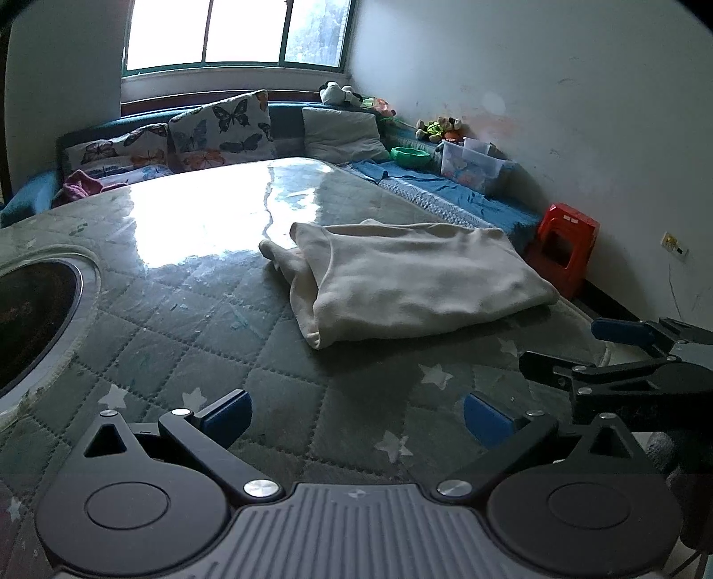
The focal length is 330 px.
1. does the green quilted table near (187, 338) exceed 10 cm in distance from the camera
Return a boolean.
true
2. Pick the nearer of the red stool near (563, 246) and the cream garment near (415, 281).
cream garment
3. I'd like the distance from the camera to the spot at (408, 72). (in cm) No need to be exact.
212
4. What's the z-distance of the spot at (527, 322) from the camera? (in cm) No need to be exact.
31
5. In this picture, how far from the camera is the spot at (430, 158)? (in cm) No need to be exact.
201
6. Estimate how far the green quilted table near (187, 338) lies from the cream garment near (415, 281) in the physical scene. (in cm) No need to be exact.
20
